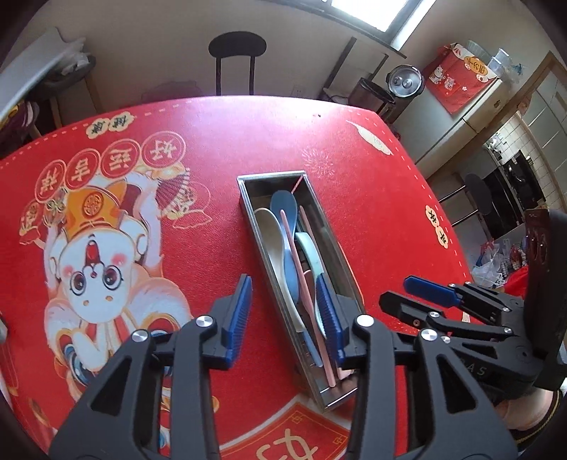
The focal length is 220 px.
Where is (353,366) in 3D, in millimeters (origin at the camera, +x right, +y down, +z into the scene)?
(25, 50, 65)

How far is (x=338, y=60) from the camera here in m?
1.051

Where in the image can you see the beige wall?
[149, 53]

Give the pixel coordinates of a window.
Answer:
[383,13]

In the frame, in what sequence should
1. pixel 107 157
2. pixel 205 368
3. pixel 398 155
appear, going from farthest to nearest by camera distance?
pixel 398 155, pixel 107 157, pixel 205 368

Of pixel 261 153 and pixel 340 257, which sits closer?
pixel 340 257

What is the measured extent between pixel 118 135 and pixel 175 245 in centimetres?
23.6

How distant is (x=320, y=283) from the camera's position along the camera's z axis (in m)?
0.108

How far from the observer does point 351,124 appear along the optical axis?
0.488 metres

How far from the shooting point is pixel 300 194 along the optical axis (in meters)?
0.304

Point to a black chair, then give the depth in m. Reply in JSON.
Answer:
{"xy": [237, 45], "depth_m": 0.600}

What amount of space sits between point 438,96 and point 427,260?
5.272 ft

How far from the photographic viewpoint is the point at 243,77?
3.207ft

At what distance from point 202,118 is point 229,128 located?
0.058m

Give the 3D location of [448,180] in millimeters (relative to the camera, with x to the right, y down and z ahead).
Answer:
(2052, -588, 2094)

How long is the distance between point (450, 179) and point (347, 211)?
8.933 ft

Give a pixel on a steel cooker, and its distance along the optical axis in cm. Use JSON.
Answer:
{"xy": [405, 81], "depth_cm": 105.8}

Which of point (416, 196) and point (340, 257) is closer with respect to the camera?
point (340, 257)

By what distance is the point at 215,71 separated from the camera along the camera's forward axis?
34.47 inches

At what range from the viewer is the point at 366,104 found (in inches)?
42.62

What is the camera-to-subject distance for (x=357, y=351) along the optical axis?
0.065 meters
